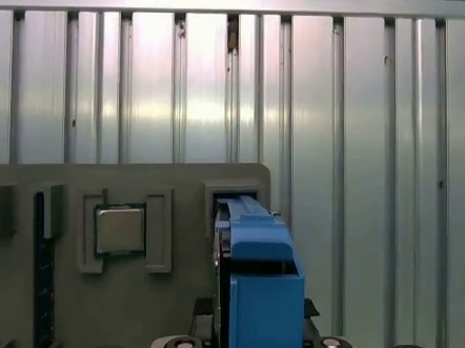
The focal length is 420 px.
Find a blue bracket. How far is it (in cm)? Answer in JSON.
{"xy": [266, 288], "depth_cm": 11.5}
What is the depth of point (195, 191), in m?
0.300
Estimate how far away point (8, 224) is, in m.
0.290
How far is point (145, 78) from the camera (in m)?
0.312
